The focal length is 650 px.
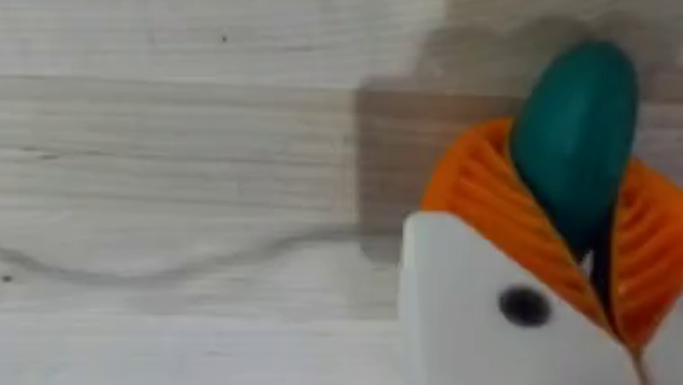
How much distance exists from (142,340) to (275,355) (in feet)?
0.152

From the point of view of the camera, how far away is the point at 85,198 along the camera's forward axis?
209 mm

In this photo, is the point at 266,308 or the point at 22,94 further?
the point at 266,308

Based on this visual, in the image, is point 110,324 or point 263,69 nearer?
point 263,69

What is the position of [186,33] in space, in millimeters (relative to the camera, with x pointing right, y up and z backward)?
(-43, 44, -182)

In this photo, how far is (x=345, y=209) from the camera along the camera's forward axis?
8.15 inches

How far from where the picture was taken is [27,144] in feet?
0.658

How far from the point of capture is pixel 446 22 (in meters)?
0.177

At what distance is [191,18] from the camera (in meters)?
0.180

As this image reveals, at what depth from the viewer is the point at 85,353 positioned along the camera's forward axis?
0.240 m

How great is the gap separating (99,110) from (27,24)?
29 millimetres

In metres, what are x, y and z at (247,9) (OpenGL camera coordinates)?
(-0.025, 0.050, -0.178)

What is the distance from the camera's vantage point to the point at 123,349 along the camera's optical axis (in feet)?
0.782

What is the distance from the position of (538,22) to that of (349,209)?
80 mm

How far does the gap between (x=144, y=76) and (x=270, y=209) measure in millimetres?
54

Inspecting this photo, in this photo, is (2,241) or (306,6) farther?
(2,241)

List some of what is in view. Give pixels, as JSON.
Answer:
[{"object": "small teal vegetable", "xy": [577, 137]}]

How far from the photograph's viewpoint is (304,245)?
0.214m
